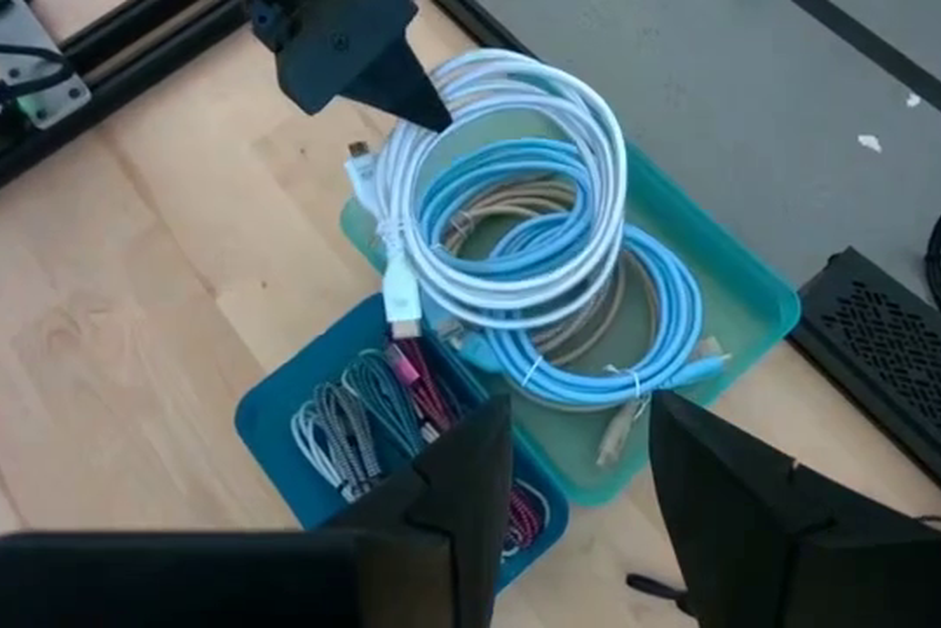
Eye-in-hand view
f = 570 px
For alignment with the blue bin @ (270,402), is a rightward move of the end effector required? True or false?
false
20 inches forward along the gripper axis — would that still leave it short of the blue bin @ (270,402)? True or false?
false
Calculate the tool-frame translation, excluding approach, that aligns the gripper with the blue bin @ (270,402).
6.8 inches left / 4.8 inches down
